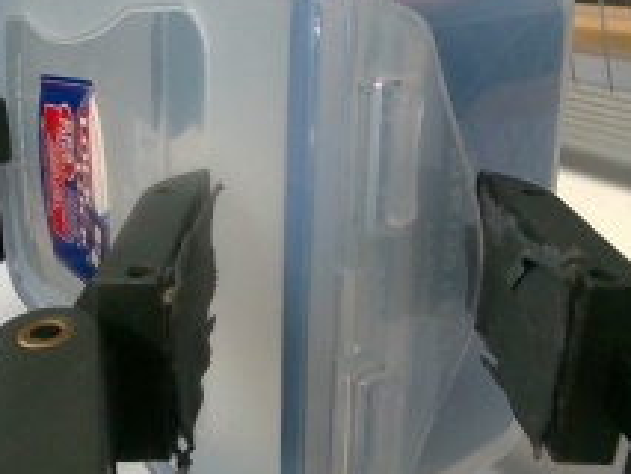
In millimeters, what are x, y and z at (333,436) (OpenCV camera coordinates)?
(2, 27, 90)

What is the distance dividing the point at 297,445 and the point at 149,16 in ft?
0.274

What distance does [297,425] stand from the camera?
89 millimetres

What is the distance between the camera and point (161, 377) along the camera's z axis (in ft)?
0.231

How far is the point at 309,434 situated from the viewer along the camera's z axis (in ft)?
0.291

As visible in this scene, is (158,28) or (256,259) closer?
(256,259)

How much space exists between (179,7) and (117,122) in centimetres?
6.0

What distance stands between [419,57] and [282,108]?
0.061 ft

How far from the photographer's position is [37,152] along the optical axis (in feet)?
0.688

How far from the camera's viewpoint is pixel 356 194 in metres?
0.083

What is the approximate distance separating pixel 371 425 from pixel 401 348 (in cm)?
1.2

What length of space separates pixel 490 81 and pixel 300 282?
2.12 inches

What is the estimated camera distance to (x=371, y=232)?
86mm

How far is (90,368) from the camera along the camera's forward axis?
0.192ft

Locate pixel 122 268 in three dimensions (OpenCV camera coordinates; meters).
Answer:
(-0.021, 0.003, 0.070)

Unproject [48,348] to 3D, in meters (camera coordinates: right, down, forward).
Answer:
(-0.026, 0.011, 0.061)

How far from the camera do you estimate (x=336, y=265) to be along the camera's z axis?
84mm

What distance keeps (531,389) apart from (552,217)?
0.023 metres

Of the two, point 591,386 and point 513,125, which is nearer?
point 591,386

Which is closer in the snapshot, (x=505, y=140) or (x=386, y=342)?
(x=386, y=342)

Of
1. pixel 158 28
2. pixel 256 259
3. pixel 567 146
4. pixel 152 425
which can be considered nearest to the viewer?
pixel 152 425

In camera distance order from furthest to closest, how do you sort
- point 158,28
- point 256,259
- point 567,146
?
1. point 567,146
2. point 158,28
3. point 256,259

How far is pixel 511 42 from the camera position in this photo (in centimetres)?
11.3
